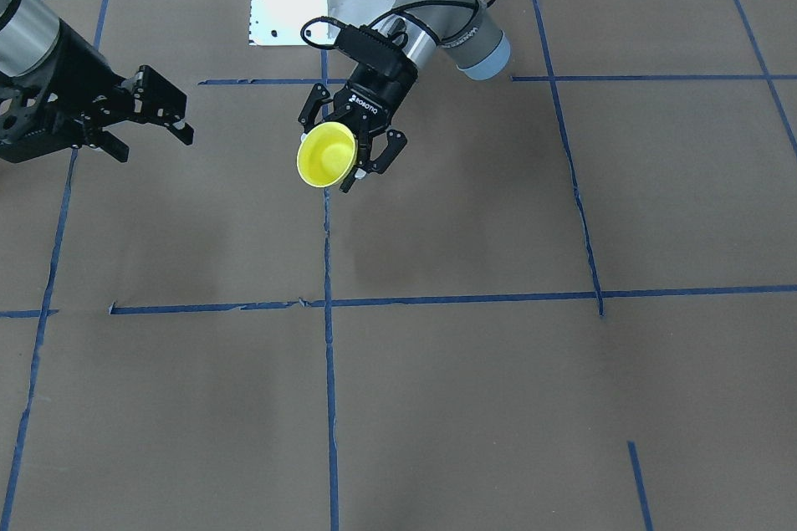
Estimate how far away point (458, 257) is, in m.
0.875
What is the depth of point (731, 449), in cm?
77.7
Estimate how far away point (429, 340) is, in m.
0.820
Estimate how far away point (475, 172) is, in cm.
93.5
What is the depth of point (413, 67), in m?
0.727
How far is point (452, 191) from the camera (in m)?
0.919
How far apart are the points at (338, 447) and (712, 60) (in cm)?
94.9
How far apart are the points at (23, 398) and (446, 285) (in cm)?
59.4
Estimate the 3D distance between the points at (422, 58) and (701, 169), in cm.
55.1
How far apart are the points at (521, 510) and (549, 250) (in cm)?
36.8
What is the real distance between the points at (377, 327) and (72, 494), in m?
0.440
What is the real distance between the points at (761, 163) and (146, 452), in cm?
105.1
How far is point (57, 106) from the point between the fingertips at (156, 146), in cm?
13.6
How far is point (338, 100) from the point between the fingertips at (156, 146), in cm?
23.2
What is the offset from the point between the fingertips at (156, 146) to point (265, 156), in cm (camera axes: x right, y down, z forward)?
7.9, -2.4, 26.3
